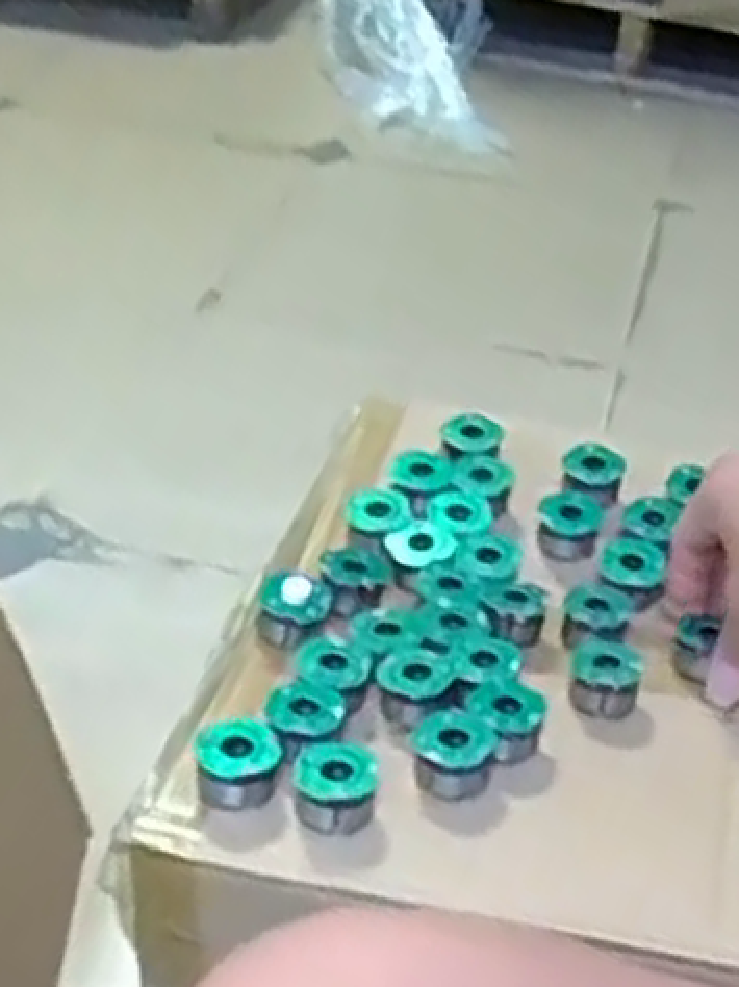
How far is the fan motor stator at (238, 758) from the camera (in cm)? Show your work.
Edge pixels: (238, 717), (238, 810)
Actual span ≈ 3.5 cm
Span in pixels = 810 - 717 = 93 px
Focal length ≈ 1520 px
Depth = focal length * actual span / span in pixels = 1520 * 3.5 / 93 = 57.2 cm
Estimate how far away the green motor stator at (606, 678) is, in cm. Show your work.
Edge pixels: (605, 639), (605, 720)
Actual span ≈ 3.5 cm
Span in pixels = 720 - 639 = 81 px
Depth = focal length * actual span / span in pixels = 1520 * 3.5 / 81 = 65.7 cm
